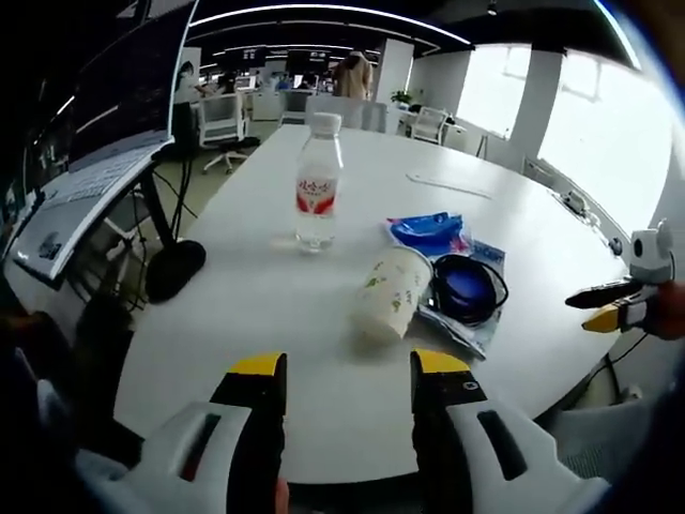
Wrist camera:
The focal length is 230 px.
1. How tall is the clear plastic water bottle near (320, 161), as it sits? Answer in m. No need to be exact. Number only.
0.16
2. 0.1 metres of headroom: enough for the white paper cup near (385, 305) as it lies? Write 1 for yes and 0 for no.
1
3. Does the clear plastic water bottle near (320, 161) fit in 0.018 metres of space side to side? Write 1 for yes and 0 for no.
0
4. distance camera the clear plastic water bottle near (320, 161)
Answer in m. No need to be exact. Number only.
0.22
